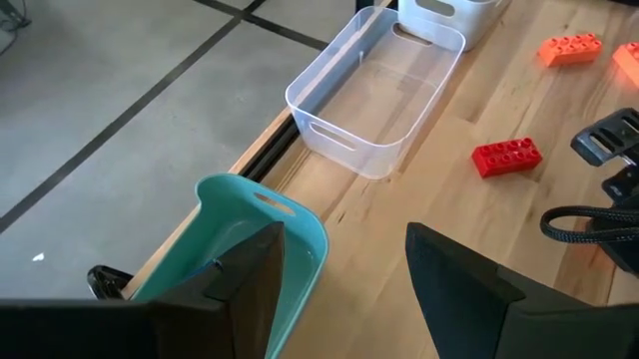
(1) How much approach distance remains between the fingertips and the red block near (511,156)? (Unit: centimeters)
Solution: roughly 25.5 centimeters
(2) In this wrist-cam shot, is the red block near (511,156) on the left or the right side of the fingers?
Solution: right
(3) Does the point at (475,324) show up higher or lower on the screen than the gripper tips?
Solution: lower
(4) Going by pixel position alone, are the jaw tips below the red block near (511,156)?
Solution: yes
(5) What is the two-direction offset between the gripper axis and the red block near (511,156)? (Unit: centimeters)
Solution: right by 20.3 centimeters / down by 4.0 centimeters
